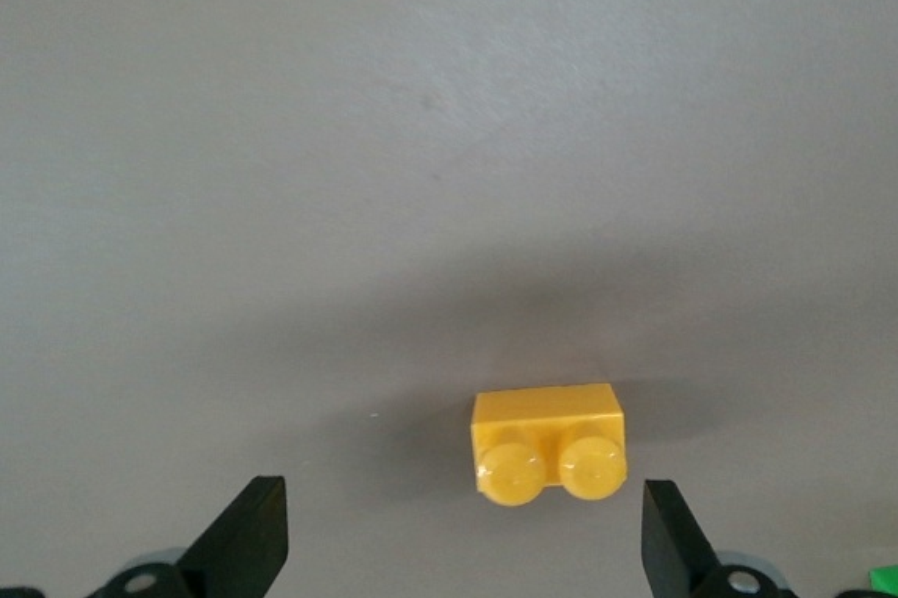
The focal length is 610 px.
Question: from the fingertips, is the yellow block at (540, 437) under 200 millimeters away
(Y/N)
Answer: Y

